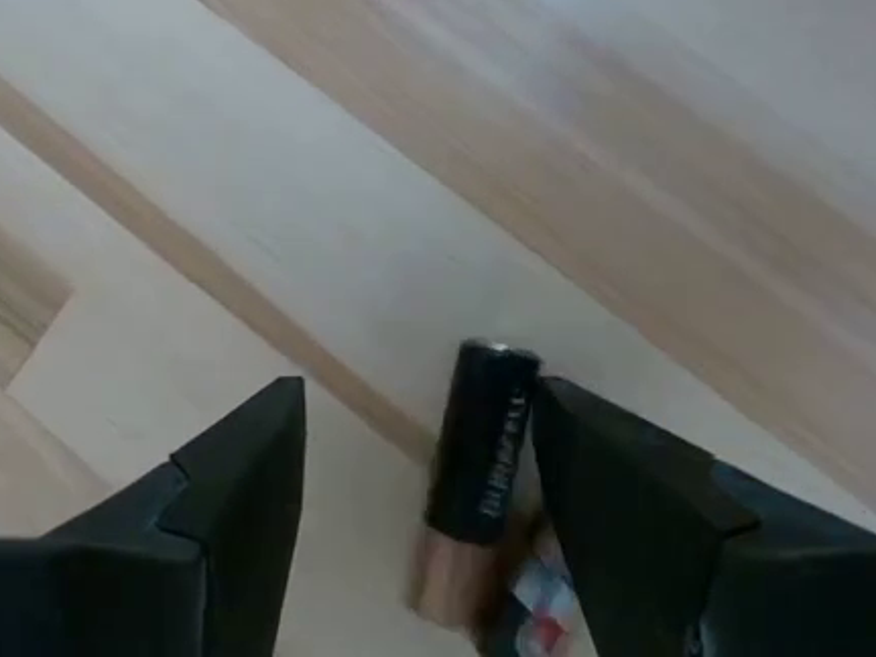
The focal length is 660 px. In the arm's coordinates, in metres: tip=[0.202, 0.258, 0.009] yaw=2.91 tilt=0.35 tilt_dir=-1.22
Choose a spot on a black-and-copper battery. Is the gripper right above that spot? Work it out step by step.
Black-and-copper battery: pixel (476, 464)
Going straight down, the gripper lands at: (429, 381)
Error right in the picture ≈ 0.009 m
Error up in the picture ≈ -0.011 m
Picture right, in the arm's axes = (cos(yaw), sin(yaw)) = (cos(2.91), sin(2.91)) = (-0.973, 0.230)
Picture up, in the arm's axes = (-sin(yaw), cos(yaw)) = (-0.230, -0.973)
Move = error right * picture right + error up * picture up = 0.009 * (-0.973, 0.230) + (-0.011) * (-0.230, -0.973) = (-0.006, 0.013) m
Target = tip + move = (0.202, 0.258) + (-0.006, 0.013) = (0.196, 0.271) m
Distance to move = sqrt((-0.006)^2 + 0.013^2) = 0.014 m
Lined up (within 0.02 m)? 0.014 < 0.02, so yes
